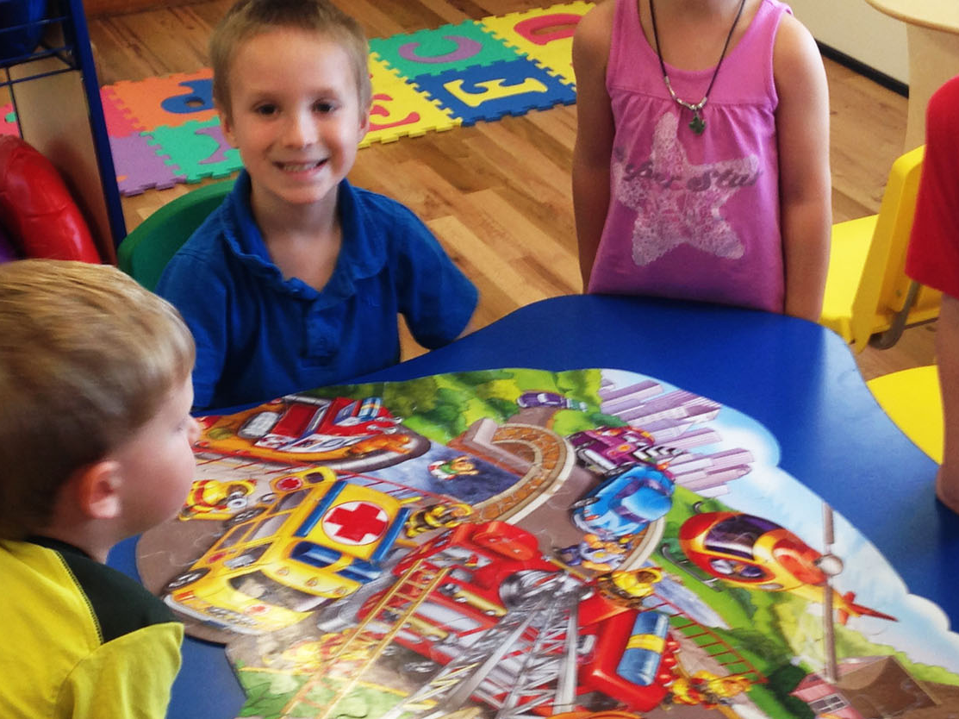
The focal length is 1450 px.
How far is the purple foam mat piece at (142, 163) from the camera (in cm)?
306.6
